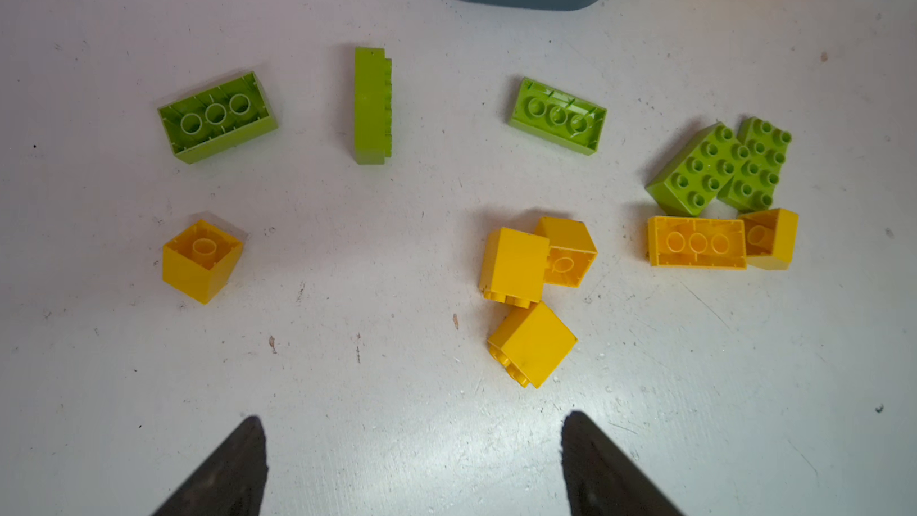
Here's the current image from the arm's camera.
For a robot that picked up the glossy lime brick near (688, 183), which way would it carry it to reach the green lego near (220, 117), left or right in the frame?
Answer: left
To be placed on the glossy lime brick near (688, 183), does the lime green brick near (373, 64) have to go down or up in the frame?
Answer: down
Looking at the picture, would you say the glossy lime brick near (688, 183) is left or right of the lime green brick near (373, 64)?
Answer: right
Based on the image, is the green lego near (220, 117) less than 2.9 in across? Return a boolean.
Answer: True
